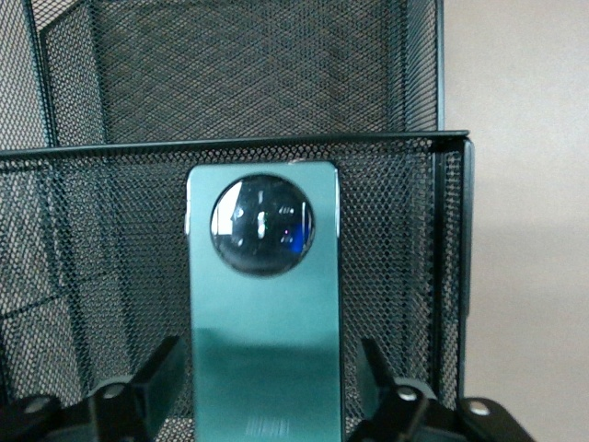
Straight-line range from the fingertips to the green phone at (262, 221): 6.0 centimeters.
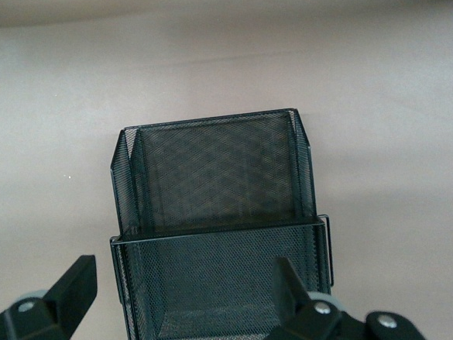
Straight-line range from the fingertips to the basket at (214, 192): 32.6 centimeters.
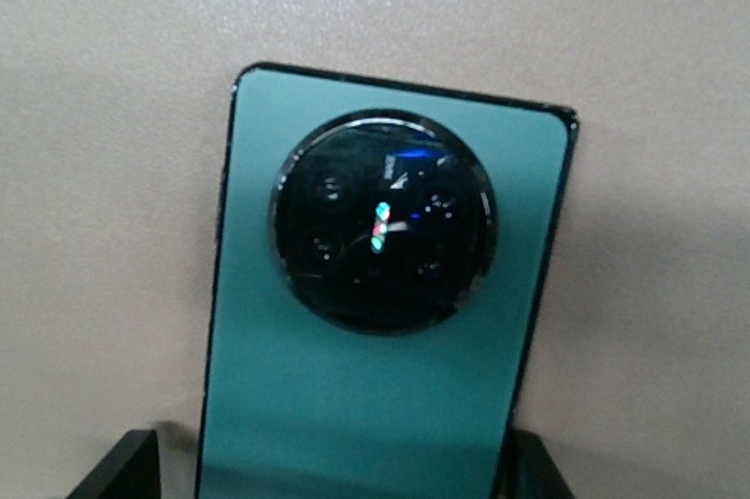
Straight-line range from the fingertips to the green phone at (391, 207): 8.0 centimeters.
